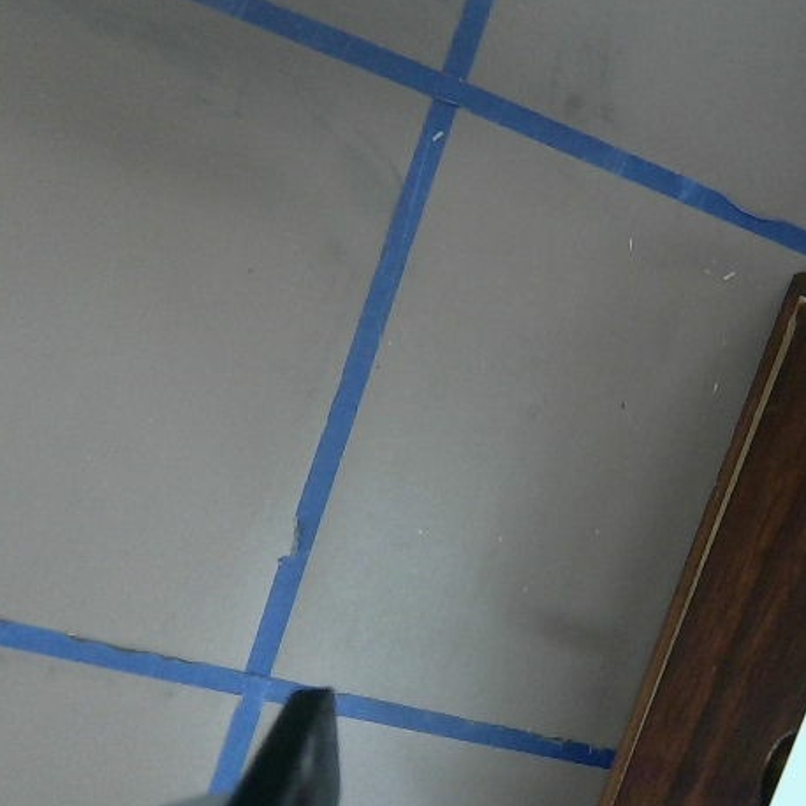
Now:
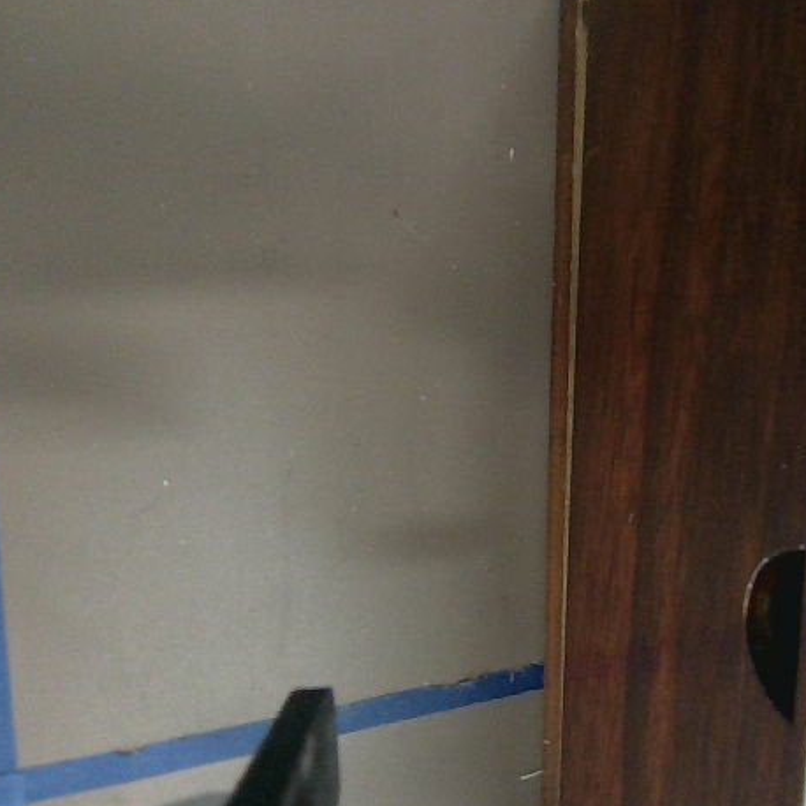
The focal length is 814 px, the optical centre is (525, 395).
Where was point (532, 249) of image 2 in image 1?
[708, 454]
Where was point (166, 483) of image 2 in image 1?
[420, 531]
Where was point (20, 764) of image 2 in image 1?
[272, 674]
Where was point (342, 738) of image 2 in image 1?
[461, 743]
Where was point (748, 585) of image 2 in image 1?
[773, 746]
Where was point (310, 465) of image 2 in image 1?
[509, 551]
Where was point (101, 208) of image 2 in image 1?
[447, 355]
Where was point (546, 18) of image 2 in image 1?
[771, 302]
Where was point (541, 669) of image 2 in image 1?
[612, 754]
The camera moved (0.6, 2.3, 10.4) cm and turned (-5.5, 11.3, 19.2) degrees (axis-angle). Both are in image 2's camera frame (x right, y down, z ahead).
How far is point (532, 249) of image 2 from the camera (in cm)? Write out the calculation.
In image 1: (708, 454)
Lens distortion: small
Corrected for the turn = (708, 454) rotated by (5.5, -11.3, -19.2) degrees = (543, 341)
Shift in y = 341 - 249 = 92 px
Pixels from centre = 341 - 395 = -54 px
Depth = (focal length × move down - pixels from centre × move ahead) / shift = (814 × 2.3 - (-54) × 10.4) / 92 = (1872.2 - (-561.6)) / 92 = 2433.8 / 92 = 26.5 cm
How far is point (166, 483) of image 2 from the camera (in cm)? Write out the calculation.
In image 1: (420, 531)
Lens distortion: small
Corrected for the turn = (420, 531) rotated by (5.5, -11.3, -19.2) degrees = (296, 512)
Shift in x = 296 - 166 = 130 px
Pixels from centre = 296 - 525 = -229 px
Depth = (focal length × move right - pixels from centre × move ahead) / shift = (814 × 0.6 - (-229) × 10.4) / 130 = (488.4 - (-2381.6)) / 130 = 2870 / 130 = 22.1 cm
